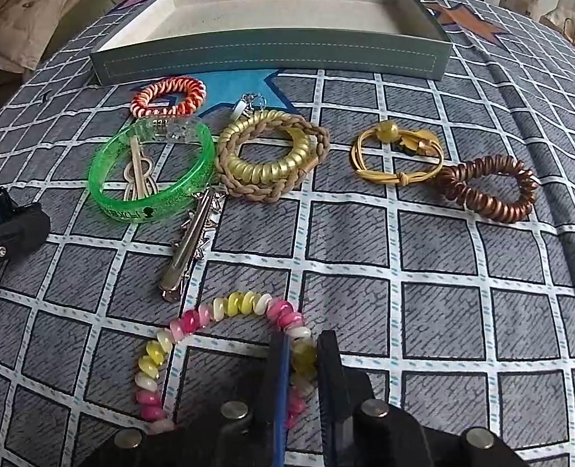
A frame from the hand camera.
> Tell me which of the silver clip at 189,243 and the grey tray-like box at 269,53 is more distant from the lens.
grey tray-like box
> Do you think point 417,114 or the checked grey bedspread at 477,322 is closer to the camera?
checked grey bedspread at 477,322
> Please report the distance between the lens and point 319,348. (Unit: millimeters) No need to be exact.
109
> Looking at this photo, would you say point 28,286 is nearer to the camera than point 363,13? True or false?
True.
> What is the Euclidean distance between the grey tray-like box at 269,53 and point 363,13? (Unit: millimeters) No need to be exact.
177
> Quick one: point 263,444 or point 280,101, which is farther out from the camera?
point 280,101
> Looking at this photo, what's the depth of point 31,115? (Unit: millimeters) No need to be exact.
254
